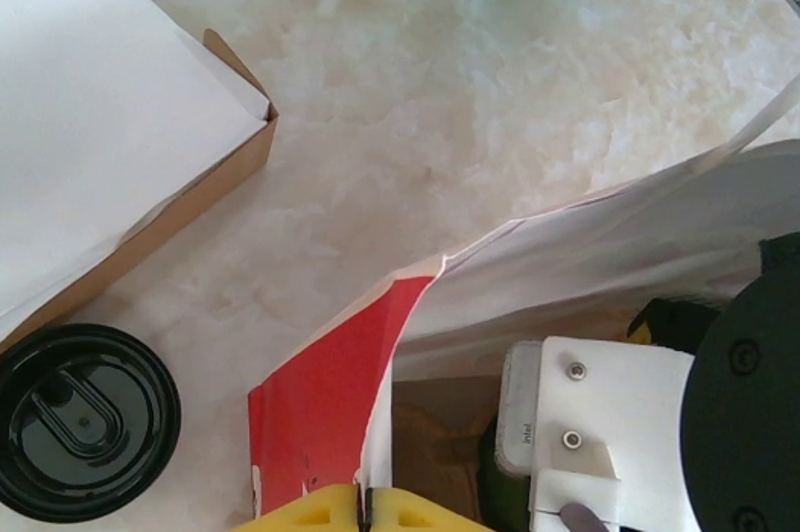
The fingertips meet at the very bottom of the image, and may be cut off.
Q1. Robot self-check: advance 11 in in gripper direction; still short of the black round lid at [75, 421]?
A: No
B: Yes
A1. A

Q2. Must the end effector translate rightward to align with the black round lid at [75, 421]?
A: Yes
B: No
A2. B

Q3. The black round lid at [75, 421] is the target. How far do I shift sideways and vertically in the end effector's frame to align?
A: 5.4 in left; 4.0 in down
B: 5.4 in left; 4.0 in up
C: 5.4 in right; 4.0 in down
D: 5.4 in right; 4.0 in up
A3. A

